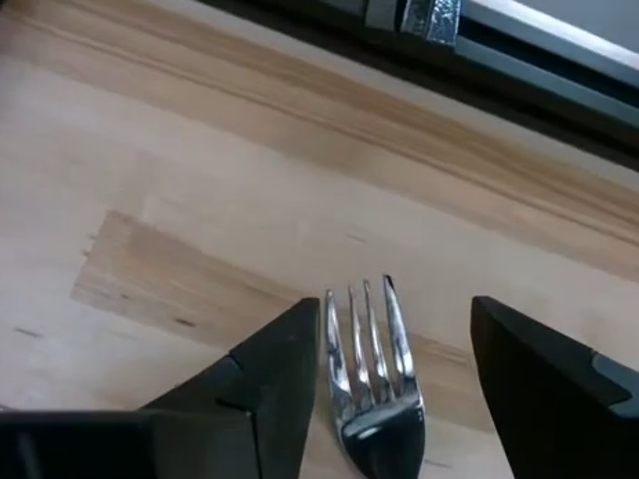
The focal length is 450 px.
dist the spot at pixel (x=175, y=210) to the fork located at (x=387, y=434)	8.0 centimetres
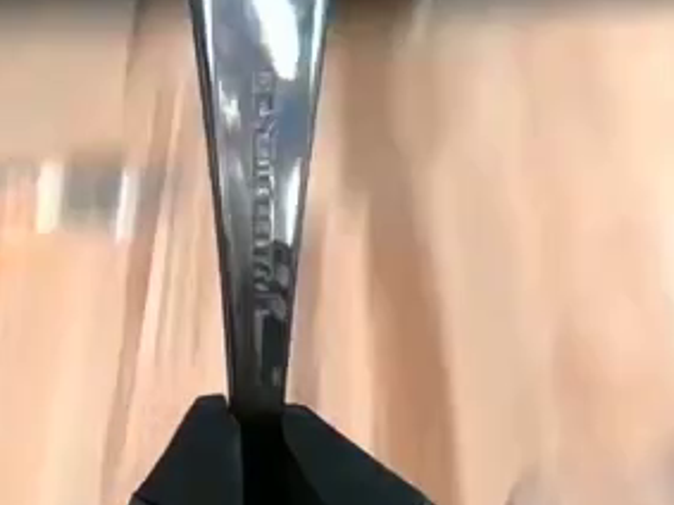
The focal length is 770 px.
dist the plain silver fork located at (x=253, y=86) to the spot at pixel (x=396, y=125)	47.8 centimetres
